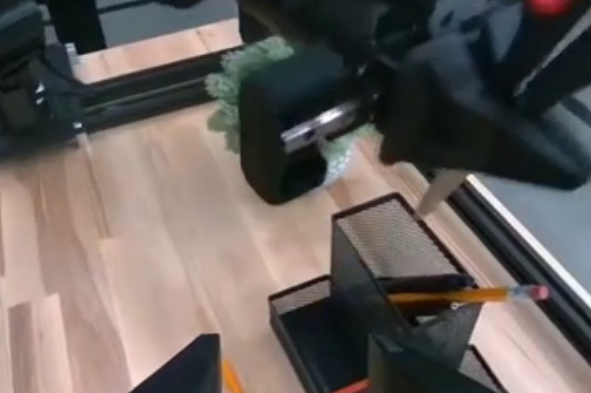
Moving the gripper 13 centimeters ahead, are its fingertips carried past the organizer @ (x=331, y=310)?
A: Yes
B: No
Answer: B: No
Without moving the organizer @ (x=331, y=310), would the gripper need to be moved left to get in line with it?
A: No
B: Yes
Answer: A: No
